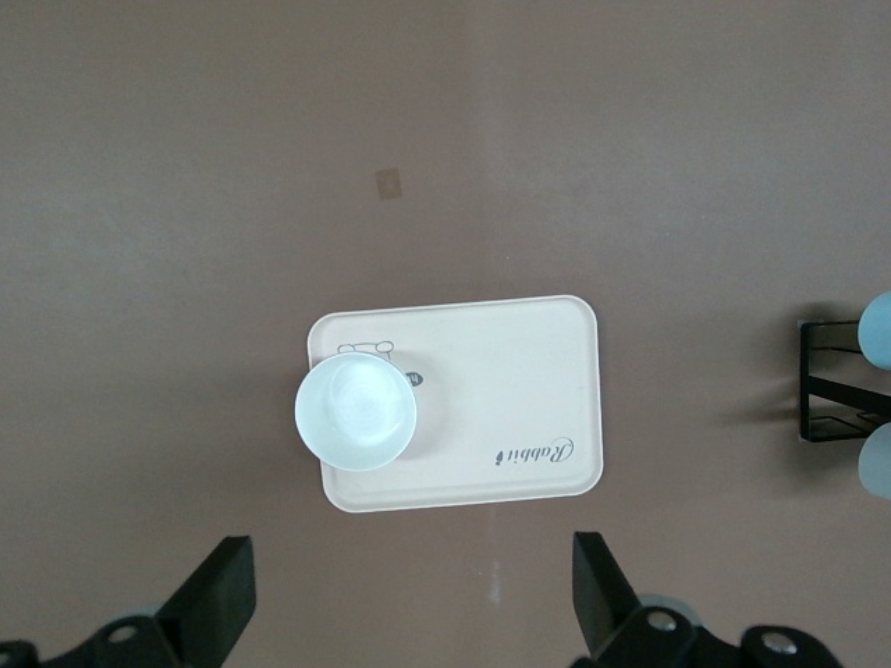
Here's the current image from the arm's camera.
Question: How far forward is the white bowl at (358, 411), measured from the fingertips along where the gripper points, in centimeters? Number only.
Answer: 40.2

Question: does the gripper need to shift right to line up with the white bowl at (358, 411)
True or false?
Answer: false

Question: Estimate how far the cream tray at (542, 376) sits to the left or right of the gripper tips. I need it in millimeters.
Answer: right by 109

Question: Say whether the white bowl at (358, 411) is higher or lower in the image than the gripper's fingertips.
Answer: higher

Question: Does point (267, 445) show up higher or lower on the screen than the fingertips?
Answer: higher

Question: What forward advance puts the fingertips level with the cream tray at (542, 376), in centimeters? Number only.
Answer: 41.7

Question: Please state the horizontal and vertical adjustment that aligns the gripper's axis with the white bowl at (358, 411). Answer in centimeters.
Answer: left by 8.7; down by 4.8

